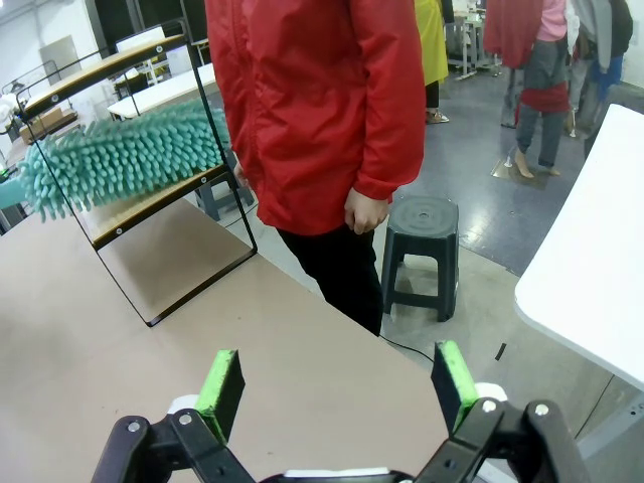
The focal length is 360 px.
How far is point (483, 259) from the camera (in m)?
1.609
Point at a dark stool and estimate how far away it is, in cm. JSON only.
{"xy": [423, 216], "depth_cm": 131.9}
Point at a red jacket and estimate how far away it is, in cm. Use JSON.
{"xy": [313, 112], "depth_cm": 56.9}
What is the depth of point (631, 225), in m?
0.479
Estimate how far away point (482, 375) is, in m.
1.171
